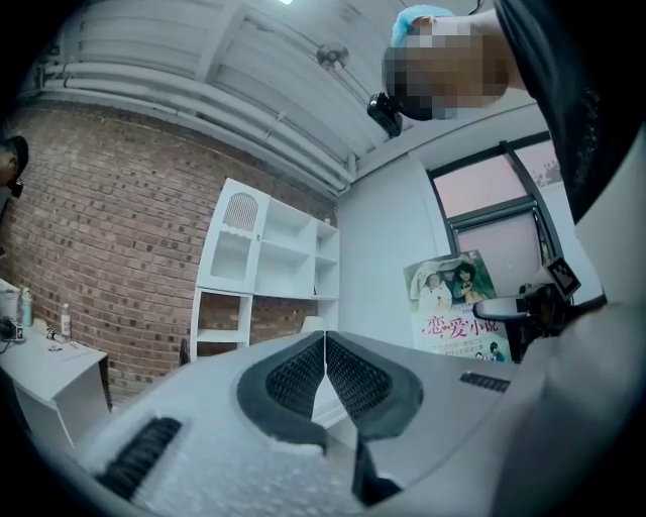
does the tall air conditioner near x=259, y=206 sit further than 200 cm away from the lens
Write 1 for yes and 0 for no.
no tall air conditioner visible

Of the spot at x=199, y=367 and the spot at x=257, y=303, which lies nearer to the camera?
the spot at x=199, y=367

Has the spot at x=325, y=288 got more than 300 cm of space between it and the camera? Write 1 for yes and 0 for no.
0

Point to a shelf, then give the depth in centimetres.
x=267, y=273, 112.0 cm

